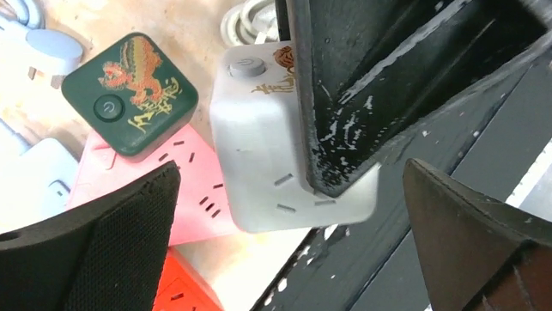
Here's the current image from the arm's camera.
Give the sideways direction in the photo in which the dark green cube socket must be moved to align with the gripper.
=> right
so is the pink triangular power strip more than 300 mm from the fingertips in a straight line or what? Write 1 for yes and 0 for no.
=> 0
Taking the pink triangular power strip as the starting point, is the dark green cube socket up or down in the frame?
=> up
If we drive the gripper forward 200 mm, do the fingertips stop short of the point where they'd be even with the dark green cube socket? Write 1 for yes and 0 for no.
=> 0
